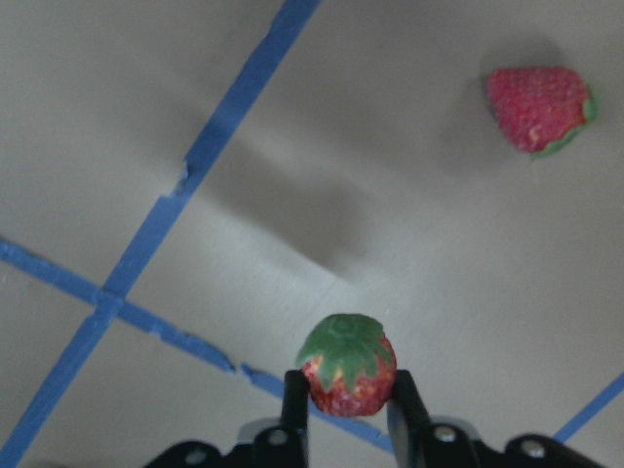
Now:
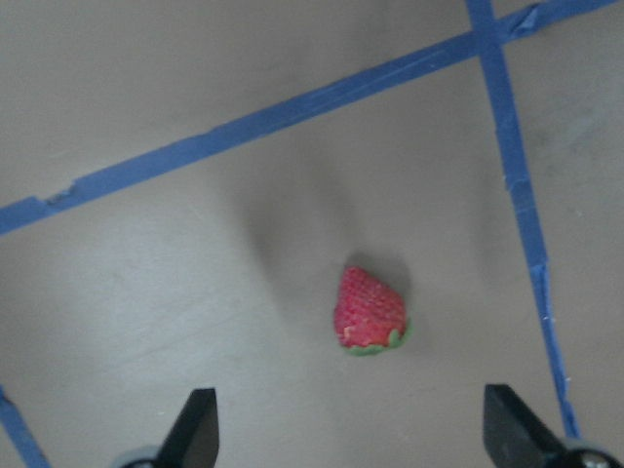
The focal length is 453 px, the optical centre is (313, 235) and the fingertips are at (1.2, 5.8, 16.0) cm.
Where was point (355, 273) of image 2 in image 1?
[502, 75]
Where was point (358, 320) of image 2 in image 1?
[540, 115]
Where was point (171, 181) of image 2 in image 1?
[267, 102]
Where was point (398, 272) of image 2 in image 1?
[540, 48]
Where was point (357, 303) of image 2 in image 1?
[527, 100]
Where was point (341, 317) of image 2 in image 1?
[518, 124]
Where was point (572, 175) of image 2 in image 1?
out of view
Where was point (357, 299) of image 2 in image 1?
[525, 97]
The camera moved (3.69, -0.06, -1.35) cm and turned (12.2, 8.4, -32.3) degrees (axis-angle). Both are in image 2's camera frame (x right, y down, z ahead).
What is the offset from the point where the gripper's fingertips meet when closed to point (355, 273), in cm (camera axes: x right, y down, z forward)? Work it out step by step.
Match in image 1: (502, 75)
Lens distortion: small
Without the rotation = (502, 75) rotated by (-12.2, -8.4, 32.3) degrees = (453, 275)
Shift in x = 453 - 355 = 98 px
Pixels from centre = 453 - 313 = 140 px
Depth = (focal length * move right - pixels from centre * move ahead) / shift = (453 * 3.69 - 140 * (-1.35)) / 98 = (1671.57 - (-189)) / 98 = 1860.57 / 98 = 19.0 cm
Right of the camera = (x - centre x) * depth / focal length = (355 - 313) * 19.0 / 453 = 1.8 cm
Down from the camera = (y - centre y) * depth / focal length = (273 - 235) * 19.0 / 453 = 1.6 cm
From the fingertips = (right, down, depth) - fingertips = (1.8, 1.6, 19.0) - (1.2, 5.8, 16.0) = (0.6, -4.2, 3.0) cm
If I closed now, would that point be between the fingertips? no
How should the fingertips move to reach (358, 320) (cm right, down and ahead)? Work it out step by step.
Match in image 1: (540, 115)
Lens distortion: small
Without the rotation = (540, 115) rotated by (-12.2, -8.4, 32.3) degrees = (465, 325)
Shift in x = 465 - 358 = 107 px
Pixels from centre = 465 - 313 = 152 px
Depth = (focal length * move right - pixels from centre * move ahead) / shift = (453 * 3.69 - 152 * (-1.35)) / 107 = (1671.57 - (-205.2)) / 107 = 1876.77 / 107 = 17.5 cm
Right of the camera = (x - centre x) * depth / focal length = (358 - 313) * 17.5 / 453 = 1.7 cm
Down from the camera = (y - centre y) * depth / focal length = (320 - 235) * 17.5 / 453 = 3.3 cm
From the fingertips = (right, down, depth) - fingertips = (1.7, 3.3, 17.5) - (1.2, 5.8, 16.0) = (0.5, -2.5, 1.5) cm
If I closed now, would that point be between the fingertips? no
